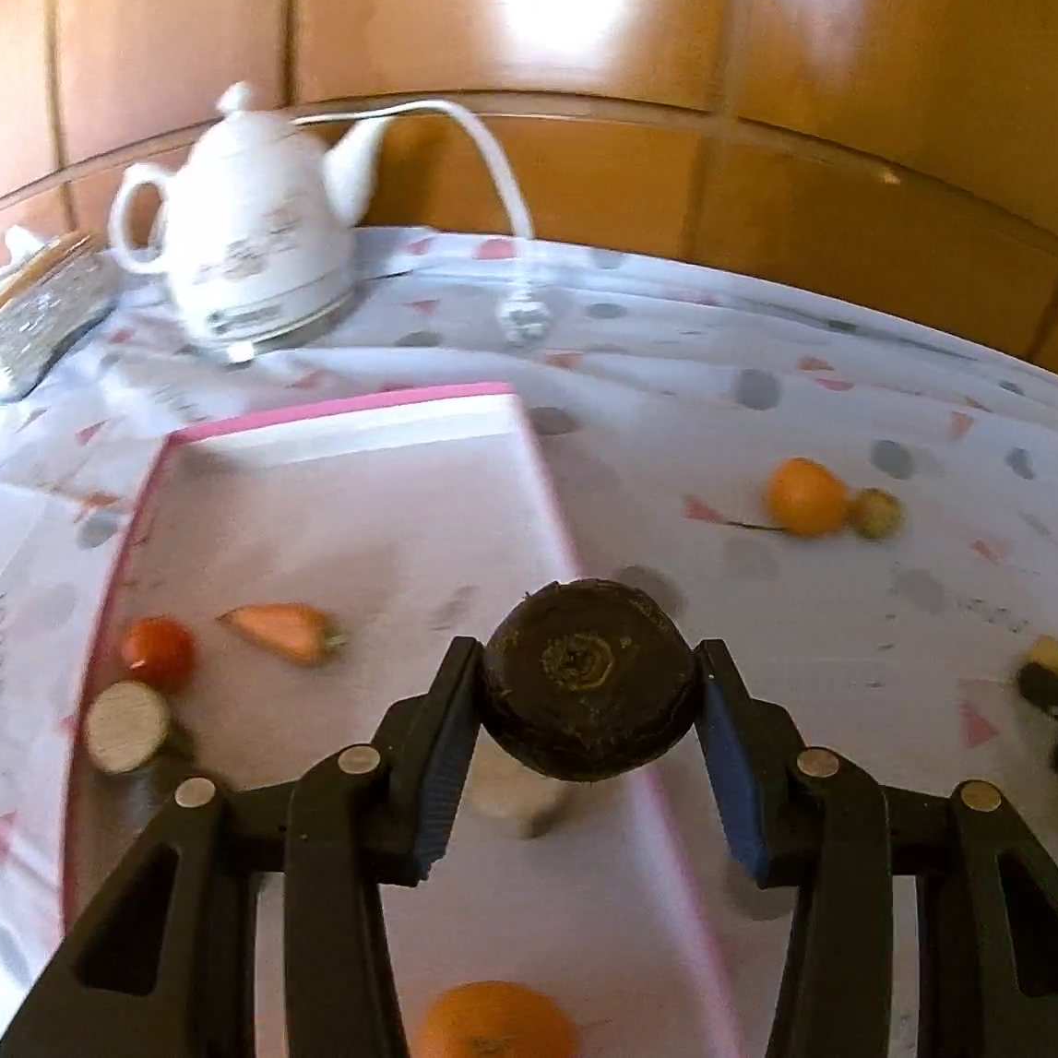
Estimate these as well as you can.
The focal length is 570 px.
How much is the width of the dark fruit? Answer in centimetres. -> 4.1
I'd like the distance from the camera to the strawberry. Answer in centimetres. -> 17.5
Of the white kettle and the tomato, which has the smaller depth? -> tomato
